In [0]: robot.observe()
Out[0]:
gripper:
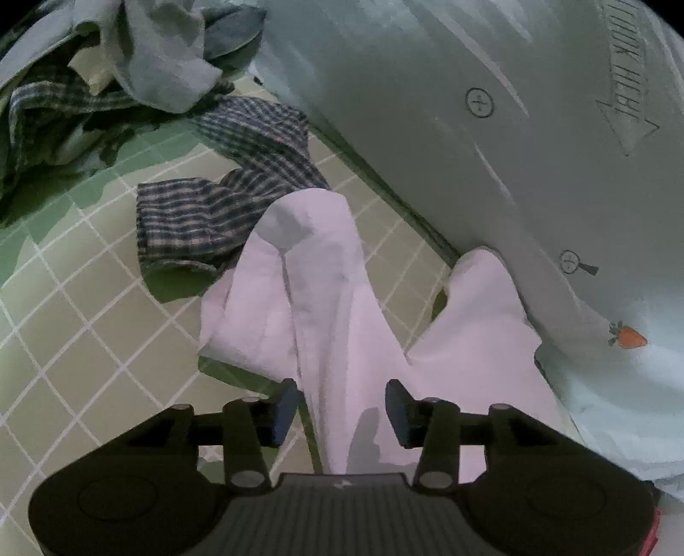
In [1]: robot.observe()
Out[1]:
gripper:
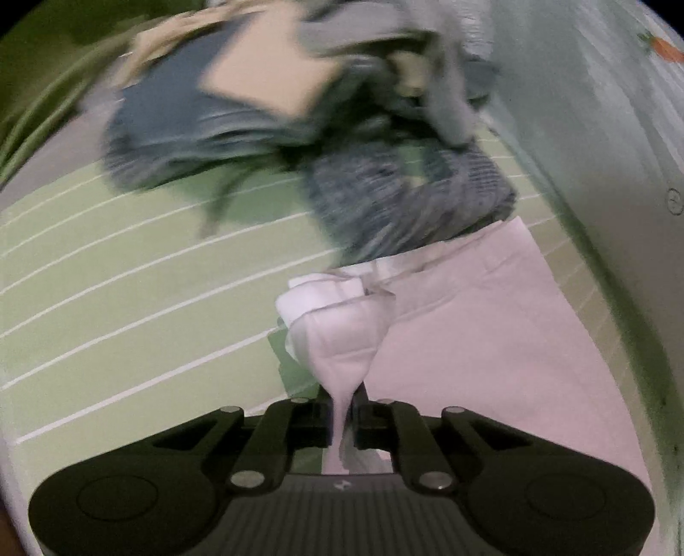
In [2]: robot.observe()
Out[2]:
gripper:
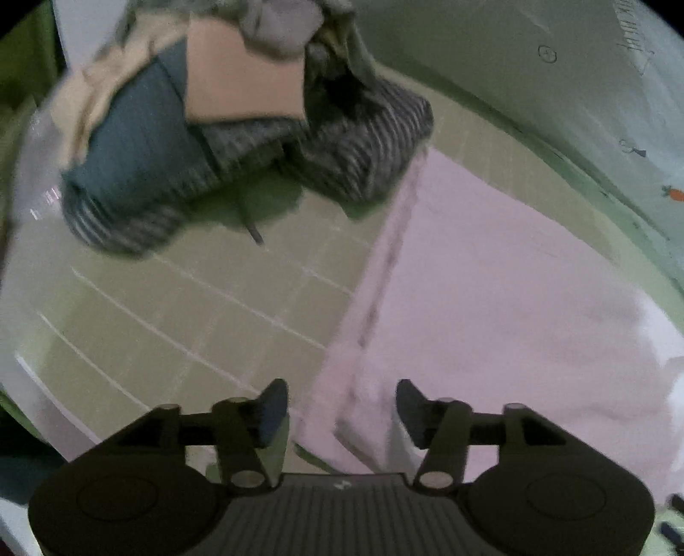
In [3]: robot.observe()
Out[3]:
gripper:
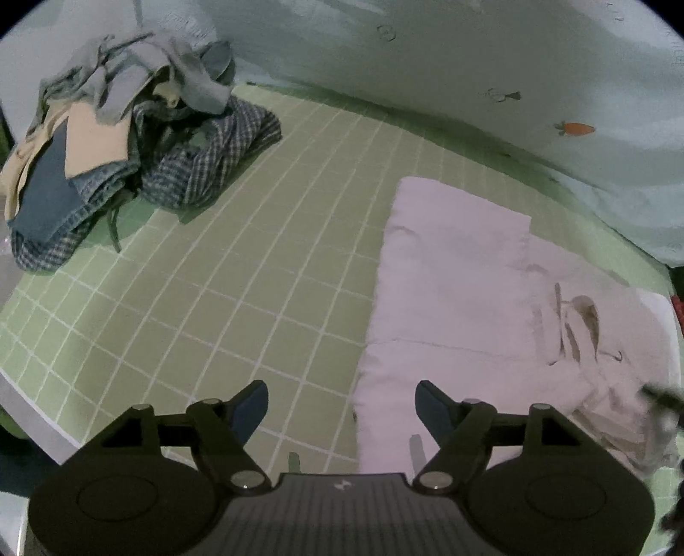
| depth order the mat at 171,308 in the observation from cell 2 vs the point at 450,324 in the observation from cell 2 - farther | The point at 450,324 in the observation from cell 2. |
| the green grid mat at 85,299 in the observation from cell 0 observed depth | 163 mm. |
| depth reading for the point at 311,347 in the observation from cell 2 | 207 mm. |
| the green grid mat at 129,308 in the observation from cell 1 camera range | 169 mm. |
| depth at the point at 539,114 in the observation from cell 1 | 330 mm. |
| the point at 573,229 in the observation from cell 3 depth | 442 mm. |
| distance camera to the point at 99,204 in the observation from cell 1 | 190 mm. |
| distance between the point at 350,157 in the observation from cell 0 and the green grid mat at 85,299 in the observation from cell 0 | 338 mm. |
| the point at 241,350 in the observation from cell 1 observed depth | 180 mm. |
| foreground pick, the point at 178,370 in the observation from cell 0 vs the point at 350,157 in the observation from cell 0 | The point at 178,370 in the observation from cell 0. |
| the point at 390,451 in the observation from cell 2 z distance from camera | 188 mm. |
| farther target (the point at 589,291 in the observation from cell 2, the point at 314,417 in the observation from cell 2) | The point at 589,291 in the observation from cell 2. |
